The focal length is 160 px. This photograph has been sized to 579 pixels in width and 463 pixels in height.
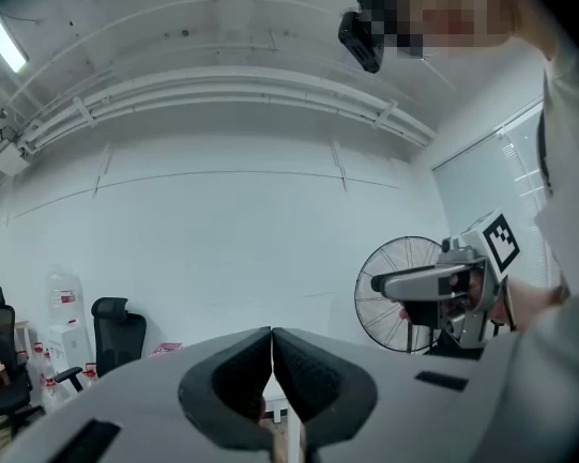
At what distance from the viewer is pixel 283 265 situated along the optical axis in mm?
1213

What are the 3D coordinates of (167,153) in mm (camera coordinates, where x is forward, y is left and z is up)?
(1221, 1134, 778)

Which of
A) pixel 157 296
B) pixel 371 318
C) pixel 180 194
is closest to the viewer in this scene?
pixel 371 318

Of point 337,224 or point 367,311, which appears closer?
point 367,311

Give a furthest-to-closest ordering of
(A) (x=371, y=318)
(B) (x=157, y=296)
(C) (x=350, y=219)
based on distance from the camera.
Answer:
1. (C) (x=350, y=219)
2. (B) (x=157, y=296)
3. (A) (x=371, y=318)

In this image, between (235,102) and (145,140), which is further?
(235,102)

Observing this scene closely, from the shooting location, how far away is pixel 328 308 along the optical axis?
120.4cm

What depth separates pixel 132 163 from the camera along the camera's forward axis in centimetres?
111.0

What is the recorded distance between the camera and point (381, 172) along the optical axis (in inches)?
68.81

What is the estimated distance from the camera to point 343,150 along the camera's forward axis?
1685 mm

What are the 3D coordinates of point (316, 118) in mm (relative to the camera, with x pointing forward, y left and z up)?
(1744, -341, 1354)

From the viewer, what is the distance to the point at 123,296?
83.6 centimetres

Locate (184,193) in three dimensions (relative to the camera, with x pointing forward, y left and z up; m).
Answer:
(1.172, 0.862, 0.338)

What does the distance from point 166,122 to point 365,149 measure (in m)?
2.28

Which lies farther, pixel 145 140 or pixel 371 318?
pixel 145 140

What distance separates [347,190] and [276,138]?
0.87 meters

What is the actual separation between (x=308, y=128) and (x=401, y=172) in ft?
4.24

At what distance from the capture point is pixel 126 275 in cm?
88.9

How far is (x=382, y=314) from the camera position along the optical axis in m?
0.83

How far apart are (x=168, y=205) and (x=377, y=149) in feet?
7.79

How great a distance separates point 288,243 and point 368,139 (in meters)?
1.74

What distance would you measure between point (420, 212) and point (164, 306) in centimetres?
282.0

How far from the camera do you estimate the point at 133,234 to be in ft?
3.22
